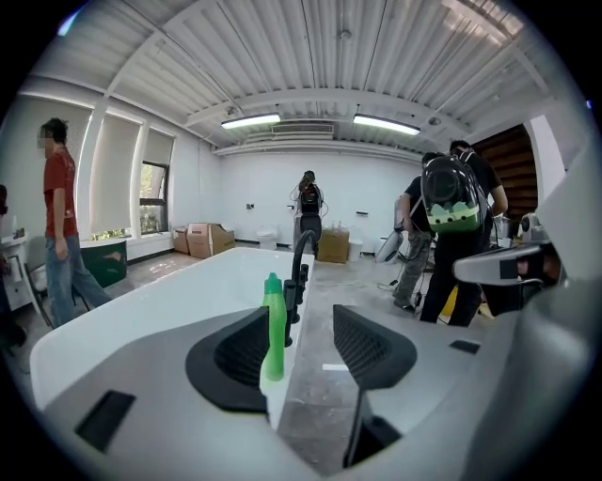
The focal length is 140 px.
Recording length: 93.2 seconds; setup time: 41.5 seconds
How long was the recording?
93.2 seconds

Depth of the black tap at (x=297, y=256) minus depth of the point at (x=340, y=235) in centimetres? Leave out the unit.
-216

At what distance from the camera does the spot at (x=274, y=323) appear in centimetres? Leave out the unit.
20

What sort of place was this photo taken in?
It was taken indoors, in a large white-walled room with a ribbed ceiling and a grey floor.

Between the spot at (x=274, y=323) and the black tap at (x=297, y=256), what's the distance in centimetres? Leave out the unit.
22

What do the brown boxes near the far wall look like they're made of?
They look like they're made of cardboard.

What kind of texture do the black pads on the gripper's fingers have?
The black pads have a ridged, ribbed texture.

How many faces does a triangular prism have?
A triangular prism has five faces.

